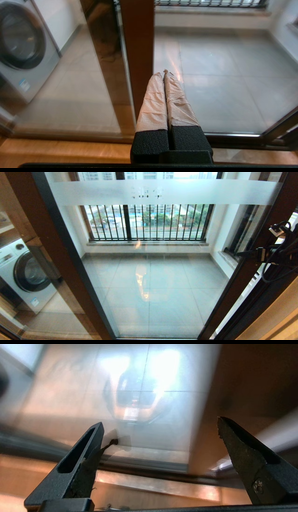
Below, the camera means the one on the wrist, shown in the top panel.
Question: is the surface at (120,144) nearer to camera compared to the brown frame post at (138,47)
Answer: No

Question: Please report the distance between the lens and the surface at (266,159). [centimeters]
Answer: About 101.2 centimeters

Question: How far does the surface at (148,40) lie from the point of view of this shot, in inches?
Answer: About 15.1 inches

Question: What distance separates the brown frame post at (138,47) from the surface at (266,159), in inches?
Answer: About 46.0 inches

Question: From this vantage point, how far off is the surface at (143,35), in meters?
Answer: About 0.374 meters

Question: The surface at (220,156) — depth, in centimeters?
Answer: About 104.5 centimeters

